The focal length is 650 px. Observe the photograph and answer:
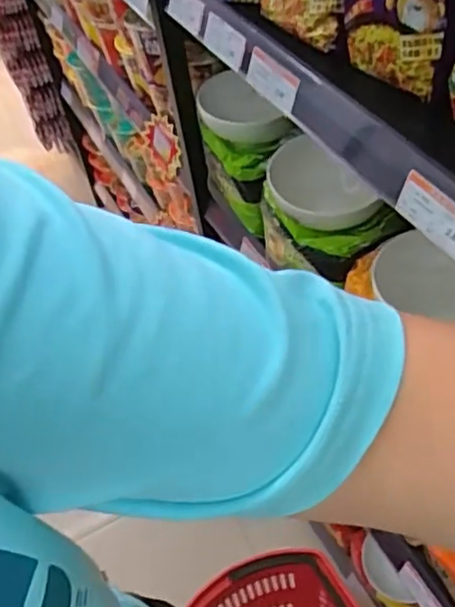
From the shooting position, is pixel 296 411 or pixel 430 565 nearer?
pixel 296 411

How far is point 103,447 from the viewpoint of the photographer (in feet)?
0.658

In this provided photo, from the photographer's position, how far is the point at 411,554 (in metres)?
0.947

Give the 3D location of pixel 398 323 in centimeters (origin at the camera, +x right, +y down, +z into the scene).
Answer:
(6.3, 0.8, 23.3)

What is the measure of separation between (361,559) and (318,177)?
2.484 feet

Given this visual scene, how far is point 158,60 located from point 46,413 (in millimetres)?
1050

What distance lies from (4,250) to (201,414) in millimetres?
73

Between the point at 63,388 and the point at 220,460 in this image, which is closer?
the point at 63,388

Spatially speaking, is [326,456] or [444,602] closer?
[326,456]

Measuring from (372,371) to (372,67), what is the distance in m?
0.512

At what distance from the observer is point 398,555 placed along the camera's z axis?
99.5 centimetres

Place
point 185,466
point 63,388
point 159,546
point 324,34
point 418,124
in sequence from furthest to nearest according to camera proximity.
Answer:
point 159,546, point 324,34, point 418,124, point 185,466, point 63,388

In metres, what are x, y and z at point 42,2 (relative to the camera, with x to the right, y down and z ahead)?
(-0.510, -0.839, 1.938)

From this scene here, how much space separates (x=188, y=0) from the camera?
82.5cm

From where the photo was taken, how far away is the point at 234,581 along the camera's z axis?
44.80 inches

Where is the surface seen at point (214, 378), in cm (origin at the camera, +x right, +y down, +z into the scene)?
(-0.4, 2.3, 20.1)

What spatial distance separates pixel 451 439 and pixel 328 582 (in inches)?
39.29

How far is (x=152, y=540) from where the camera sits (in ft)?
3.627

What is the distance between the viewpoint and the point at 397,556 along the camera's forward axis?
3.273 feet

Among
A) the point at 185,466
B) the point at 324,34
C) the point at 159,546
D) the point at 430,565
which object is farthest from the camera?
the point at 159,546

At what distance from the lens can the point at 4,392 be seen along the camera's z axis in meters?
0.183

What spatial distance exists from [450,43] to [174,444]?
1.584 feet

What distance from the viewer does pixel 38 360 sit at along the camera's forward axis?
18.4cm
